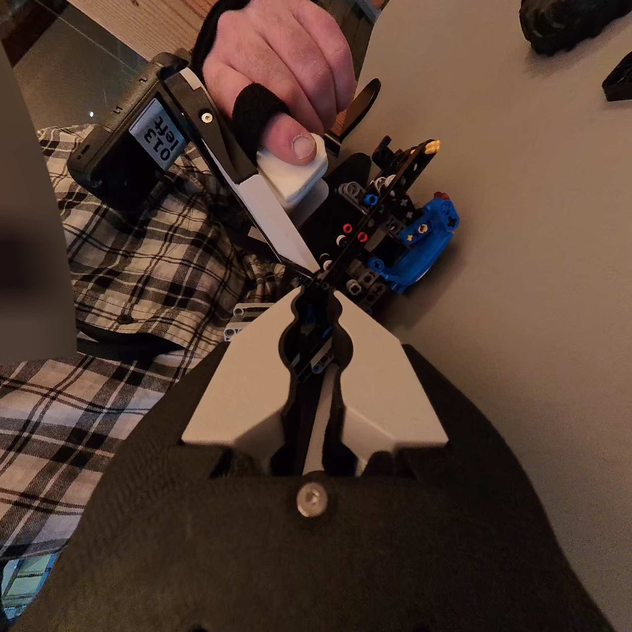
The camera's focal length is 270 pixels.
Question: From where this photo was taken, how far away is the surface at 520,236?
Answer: 126 mm.

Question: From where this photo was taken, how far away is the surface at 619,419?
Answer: 81 mm.

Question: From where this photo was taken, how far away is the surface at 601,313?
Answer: 93 mm.

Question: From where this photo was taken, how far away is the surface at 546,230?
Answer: 117 mm.

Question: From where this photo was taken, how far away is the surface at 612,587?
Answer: 71 mm.

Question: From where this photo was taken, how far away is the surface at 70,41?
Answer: 2350 mm.

